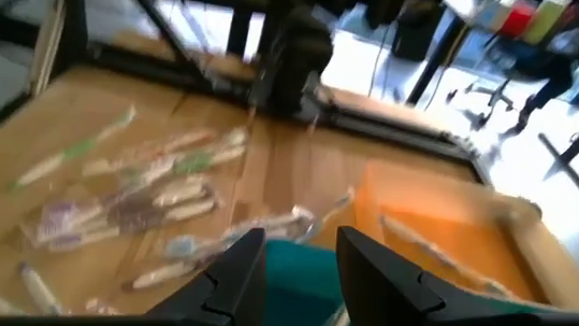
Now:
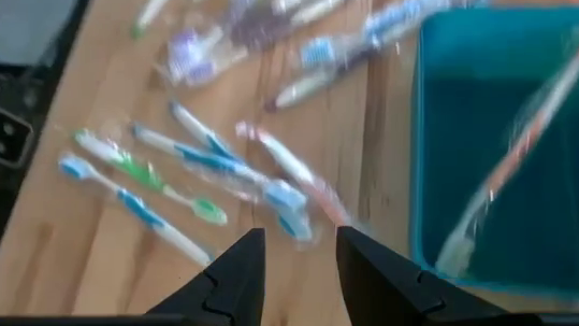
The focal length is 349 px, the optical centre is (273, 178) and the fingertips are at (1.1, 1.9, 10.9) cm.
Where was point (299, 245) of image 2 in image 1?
out of view
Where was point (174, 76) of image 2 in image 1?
[38, 239]
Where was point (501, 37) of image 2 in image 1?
[313, 266]
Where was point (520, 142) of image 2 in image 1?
out of view
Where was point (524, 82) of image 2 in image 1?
[329, 302]
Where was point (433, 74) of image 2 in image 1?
[272, 282]
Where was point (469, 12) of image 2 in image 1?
[293, 245]
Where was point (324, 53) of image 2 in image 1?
[187, 248]
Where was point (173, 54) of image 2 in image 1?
[45, 218]
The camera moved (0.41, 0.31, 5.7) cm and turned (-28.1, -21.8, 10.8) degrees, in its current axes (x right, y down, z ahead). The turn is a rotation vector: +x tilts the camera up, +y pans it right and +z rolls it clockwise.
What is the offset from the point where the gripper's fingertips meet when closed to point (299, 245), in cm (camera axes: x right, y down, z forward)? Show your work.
Match in image 1: out of view, so can't triangulate
Depth by eye ~ 26.1 cm
Right of the camera = (x - centre x) * depth / focal length = (299 - 273) * 26.1 / 349 = 1.9 cm
Down from the camera = (y - centre y) * depth / focal length = (245 - 178) * 26.1 / 349 = 5.0 cm
From the fingertips = (right, down, depth) - fingertips = (1.9, 5.0, 26.1) - (1.1, 1.9, 10.9) = (0.8, 3.1, 15.2) cm
Between the fingers? no
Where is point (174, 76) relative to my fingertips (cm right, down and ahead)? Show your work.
Match in image 1: (38, 239)
Lens distortion: small, but the point shifts too little to triangulate reliably
Depth by eye ~ 31.6 cm
Right of the camera = (x - centre x) * depth / focal length = (174 - 273) * 31.6 / 349 = -9.0 cm
Down from the camera = (y - centre y) * depth / focal length = (76 - 178) * 31.6 / 349 = -9.2 cm
From the fingertips = (right, down, depth) - fingertips = (-9.0, -9.2, 31.6) - (1.1, 1.9, 10.9) = (-10.1, -11.1, 20.7) cm
Between the fingers? no
